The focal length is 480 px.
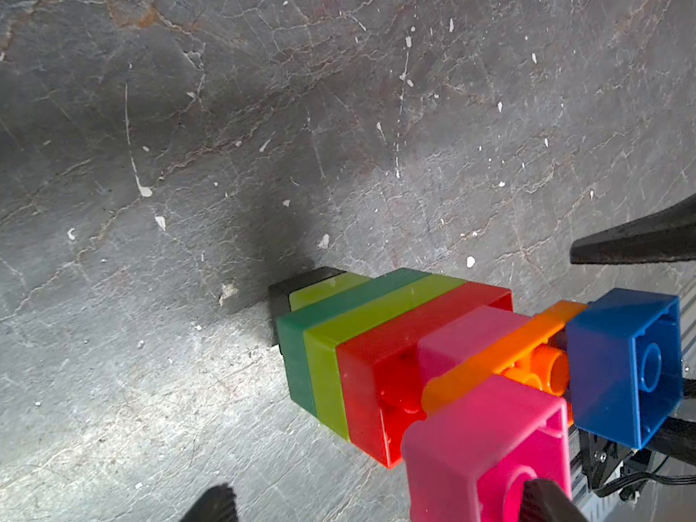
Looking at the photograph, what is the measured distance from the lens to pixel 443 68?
273 mm

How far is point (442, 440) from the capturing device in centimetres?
9.7

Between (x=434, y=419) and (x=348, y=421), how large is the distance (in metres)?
0.06

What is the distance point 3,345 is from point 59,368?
18mm

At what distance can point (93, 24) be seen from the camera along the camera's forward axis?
0.571 ft

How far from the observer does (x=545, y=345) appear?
0.14 metres

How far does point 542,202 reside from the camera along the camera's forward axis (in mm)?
343

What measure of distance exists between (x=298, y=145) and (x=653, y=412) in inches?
6.64

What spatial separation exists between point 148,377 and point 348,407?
89 mm

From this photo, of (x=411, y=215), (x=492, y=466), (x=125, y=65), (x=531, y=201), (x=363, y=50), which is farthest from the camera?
(x=531, y=201)

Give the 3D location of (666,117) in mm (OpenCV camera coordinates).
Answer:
(319, -134, 459)

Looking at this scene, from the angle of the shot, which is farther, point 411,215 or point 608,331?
point 411,215

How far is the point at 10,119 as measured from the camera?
0.16 metres

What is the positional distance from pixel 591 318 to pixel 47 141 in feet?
0.60

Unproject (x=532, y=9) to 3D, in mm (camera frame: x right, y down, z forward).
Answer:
(126, -160, 316)

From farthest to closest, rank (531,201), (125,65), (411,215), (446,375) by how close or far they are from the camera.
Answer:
(531,201), (411,215), (125,65), (446,375)

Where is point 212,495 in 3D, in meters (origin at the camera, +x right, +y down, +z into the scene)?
(-0.025, 0.042, 0.096)

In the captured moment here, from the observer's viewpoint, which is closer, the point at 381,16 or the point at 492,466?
the point at 492,466

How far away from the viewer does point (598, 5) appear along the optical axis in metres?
0.37

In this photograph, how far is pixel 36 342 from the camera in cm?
17.5

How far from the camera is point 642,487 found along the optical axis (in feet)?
1.65

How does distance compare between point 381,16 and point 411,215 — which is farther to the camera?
point 411,215

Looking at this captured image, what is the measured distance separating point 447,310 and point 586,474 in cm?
35.1
